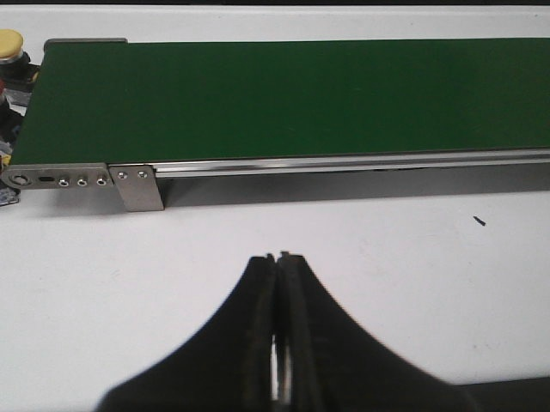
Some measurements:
the depth at the spot at pixel 89,50? Report lengths in meters.
Answer:
The camera sees the spot at pixel 89,50 at a depth of 0.409 m.
Can you tell if the spot at pixel 151,96 is more than 0.25 m away from the camera?
Answer:
Yes.
Let me know the depth of the spot at pixel 325,123. Report lengths in meters.
Answer:
Measured from the camera, the spot at pixel 325,123 is 0.374 m away.
